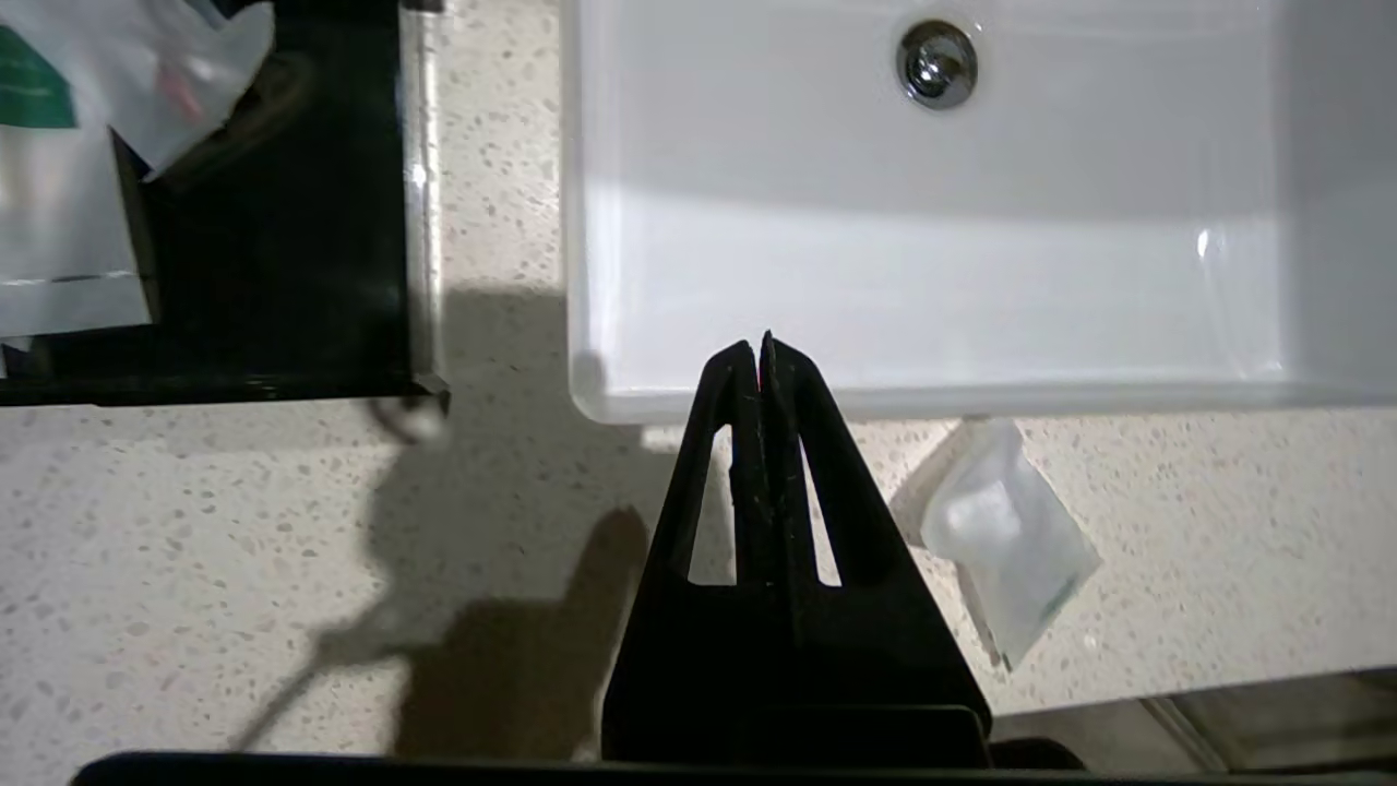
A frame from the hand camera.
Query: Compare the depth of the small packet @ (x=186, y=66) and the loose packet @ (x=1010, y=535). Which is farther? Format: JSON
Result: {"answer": "loose packet"}
